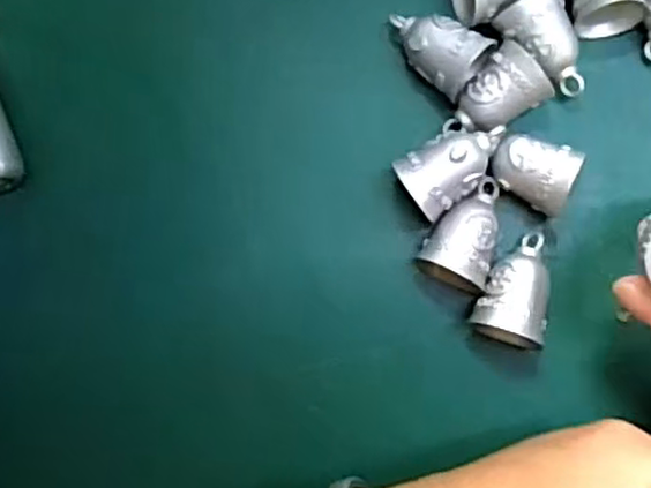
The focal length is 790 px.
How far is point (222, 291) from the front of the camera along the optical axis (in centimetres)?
29.7

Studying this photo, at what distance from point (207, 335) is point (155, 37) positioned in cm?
11.4

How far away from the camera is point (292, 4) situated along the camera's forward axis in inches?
11.49

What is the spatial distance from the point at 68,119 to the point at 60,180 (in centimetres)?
2.3

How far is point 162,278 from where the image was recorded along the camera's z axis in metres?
0.298

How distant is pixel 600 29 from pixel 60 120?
0.201 meters

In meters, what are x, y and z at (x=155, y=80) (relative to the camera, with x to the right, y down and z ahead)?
(-0.065, -0.062, 0.297)

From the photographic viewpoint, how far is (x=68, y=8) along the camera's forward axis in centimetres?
29.4

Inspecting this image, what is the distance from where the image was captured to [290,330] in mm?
291

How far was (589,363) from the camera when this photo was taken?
0.901ft

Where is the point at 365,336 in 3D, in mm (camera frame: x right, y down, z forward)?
(14, 33, 283)

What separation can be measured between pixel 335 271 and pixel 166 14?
11.7 cm

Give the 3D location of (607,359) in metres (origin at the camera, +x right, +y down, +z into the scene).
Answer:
(0.097, 0.040, 0.274)

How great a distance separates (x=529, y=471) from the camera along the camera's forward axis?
0.205m

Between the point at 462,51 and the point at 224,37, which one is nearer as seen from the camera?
the point at 462,51

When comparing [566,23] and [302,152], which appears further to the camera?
[302,152]

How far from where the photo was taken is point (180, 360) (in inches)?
11.82

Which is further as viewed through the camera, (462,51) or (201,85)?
(201,85)

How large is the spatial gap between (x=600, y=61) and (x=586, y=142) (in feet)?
0.098

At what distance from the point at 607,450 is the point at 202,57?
194 mm

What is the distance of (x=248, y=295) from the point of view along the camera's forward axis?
29.5 centimetres
